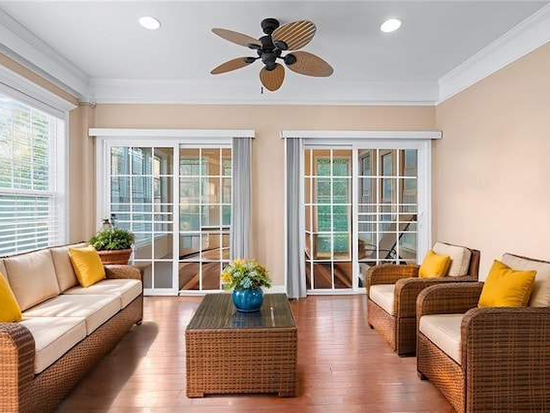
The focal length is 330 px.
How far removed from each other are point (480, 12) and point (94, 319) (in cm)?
411

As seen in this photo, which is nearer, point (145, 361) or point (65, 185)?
point (145, 361)

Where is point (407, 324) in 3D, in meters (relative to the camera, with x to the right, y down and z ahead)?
(1.17, 1.04, 2.96)

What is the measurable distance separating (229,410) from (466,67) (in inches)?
173

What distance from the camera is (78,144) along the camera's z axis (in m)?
4.43

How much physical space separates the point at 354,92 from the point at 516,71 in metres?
1.86

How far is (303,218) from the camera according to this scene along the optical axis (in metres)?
4.72

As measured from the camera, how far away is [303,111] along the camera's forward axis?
186 inches

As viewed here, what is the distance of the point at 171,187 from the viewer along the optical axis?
475cm

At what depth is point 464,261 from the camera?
122 inches

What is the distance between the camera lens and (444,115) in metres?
4.62

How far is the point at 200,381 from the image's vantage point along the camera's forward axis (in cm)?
225

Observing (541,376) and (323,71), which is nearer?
(541,376)

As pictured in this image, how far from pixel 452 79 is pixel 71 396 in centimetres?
520

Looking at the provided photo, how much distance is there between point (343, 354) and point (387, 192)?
8.91ft

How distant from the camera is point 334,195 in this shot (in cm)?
491

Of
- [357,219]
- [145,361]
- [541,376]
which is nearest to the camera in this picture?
[541,376]

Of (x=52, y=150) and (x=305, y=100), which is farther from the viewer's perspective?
(x=305, y=100)

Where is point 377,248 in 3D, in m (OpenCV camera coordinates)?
(1.50, 0.62, 4.92)

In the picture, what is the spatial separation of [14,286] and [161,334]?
1.37 metres

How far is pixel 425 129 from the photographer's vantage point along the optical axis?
4815 millimetres

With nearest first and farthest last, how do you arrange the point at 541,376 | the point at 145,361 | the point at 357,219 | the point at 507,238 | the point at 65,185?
1. the point at 541,376
2. the point at 145,361
3. the point at 507,238
4. the point at 65,185
5. the point at 357,219

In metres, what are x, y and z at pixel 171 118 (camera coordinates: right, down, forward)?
(-1.45, -1.23, 4.63)
